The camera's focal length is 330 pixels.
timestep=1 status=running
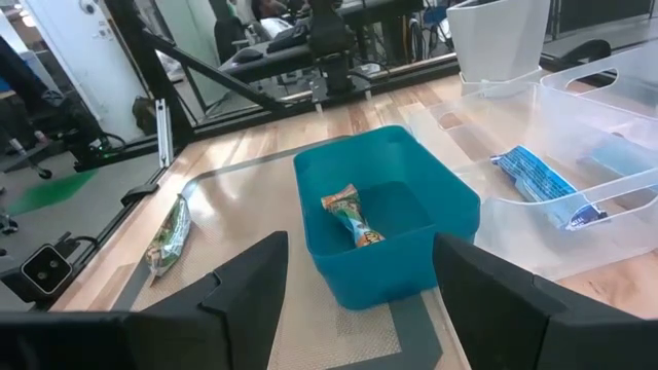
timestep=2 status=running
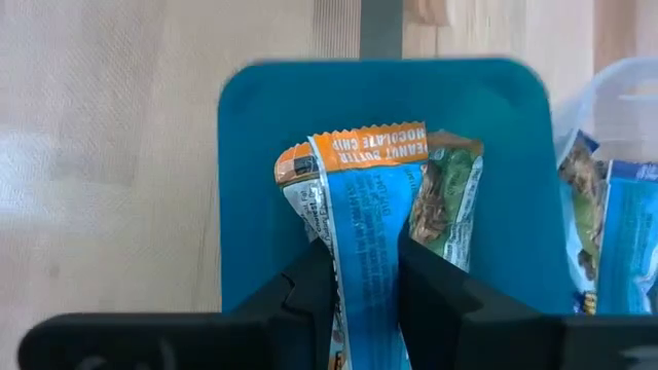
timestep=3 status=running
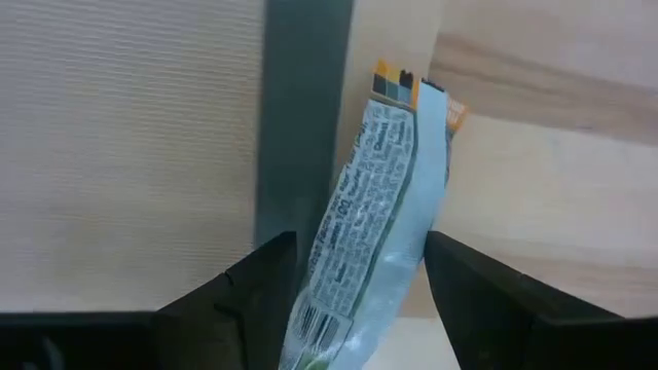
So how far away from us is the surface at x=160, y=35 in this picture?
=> approximately 9.7 cm
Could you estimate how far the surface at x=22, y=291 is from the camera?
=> approximately 12.3 cm
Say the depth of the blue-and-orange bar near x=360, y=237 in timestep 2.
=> approximately 8.5 cm
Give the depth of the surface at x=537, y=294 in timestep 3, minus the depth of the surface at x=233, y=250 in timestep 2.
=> -5.6 cm
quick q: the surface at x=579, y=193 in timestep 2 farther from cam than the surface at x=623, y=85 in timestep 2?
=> no
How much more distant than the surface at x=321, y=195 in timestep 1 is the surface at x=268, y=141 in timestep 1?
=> approximately 23.7 cm
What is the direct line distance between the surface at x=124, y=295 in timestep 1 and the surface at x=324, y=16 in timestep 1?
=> approximately 55.0 cm
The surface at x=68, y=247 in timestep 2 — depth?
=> approximately 18.2 cm
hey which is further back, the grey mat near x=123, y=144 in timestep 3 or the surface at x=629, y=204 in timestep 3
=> the surface at x=629, y=204 in timestep 3
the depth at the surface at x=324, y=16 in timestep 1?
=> approximately 62.0 cm
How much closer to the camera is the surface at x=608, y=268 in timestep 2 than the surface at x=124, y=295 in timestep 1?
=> 18.5 cm
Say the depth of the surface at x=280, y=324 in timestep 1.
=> approximately 26.6 cm
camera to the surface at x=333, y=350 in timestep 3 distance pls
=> approximately 11.6 cm
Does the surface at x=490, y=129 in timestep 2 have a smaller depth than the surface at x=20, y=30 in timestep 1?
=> yes
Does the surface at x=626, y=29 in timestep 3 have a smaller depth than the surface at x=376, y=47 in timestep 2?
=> yes
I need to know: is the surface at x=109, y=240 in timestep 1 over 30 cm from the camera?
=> yes
